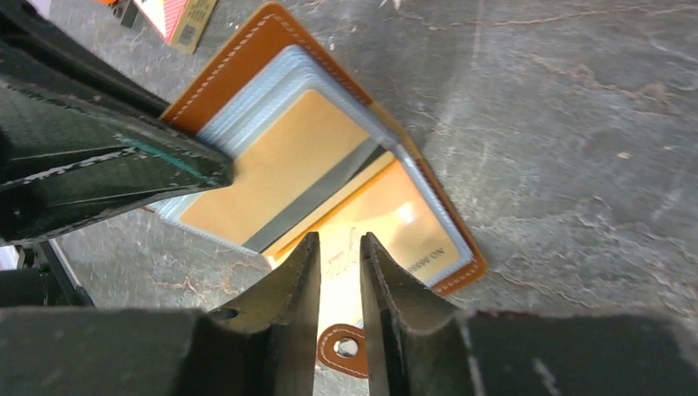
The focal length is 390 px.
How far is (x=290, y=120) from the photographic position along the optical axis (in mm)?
147

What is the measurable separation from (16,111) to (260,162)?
0.257 ft

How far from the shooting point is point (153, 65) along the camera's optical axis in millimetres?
327

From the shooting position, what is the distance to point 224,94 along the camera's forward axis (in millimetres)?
136

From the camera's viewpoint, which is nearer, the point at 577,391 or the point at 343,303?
the point at 577,391

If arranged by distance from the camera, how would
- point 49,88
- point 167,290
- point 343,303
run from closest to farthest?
1. point 49,88
2. point 343,303
3. point 167,290

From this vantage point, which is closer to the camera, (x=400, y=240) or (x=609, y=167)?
(x=609, y=167)

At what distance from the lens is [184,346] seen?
0.033 meters

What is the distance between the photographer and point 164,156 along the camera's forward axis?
0.455ft

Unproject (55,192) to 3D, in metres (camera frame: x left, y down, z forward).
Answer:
(0.106, -0.002, 0.138)

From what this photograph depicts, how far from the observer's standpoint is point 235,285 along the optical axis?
0.253m

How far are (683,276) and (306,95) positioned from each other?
0.138 meters

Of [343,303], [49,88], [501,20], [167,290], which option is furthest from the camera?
[167,290]

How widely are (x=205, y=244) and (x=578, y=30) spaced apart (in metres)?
0.246

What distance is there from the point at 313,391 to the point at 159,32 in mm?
267

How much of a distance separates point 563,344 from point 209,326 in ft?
0.103

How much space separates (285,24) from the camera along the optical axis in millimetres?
127

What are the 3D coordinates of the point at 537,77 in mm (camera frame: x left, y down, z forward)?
(-74, -47, 153)

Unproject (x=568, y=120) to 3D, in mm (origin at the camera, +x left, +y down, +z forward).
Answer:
(-82, -29, 146)

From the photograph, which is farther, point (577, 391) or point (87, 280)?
point (87, 280)

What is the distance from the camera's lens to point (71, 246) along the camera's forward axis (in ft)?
1.361

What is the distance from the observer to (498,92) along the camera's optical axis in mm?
161

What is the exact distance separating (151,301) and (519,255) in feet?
0.928
